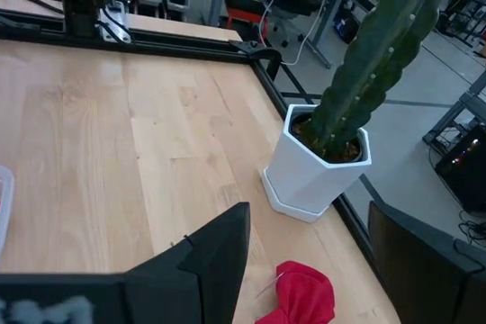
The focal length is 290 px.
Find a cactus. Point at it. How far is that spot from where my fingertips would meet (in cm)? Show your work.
Where the fingertips would meet: pixel (308, 213), depth ≈ 10.9 cm
Cactus: pixel (373, 67), depth ≈ 32.0 cm
Forward = object depth - fingertip depth = 32.0 - 10.9 = 21.1 cm
Right of the fingertips ≈ 9.3 cm
Down from the fingertips ≈ -12.5 cm
Total distance = √(forward² + right² + down²) = √(21.1² + 9.3² + (-12.5)²) = 26.2 cm
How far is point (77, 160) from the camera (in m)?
0.402
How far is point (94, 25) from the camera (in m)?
0.563
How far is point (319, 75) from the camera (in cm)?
300.4
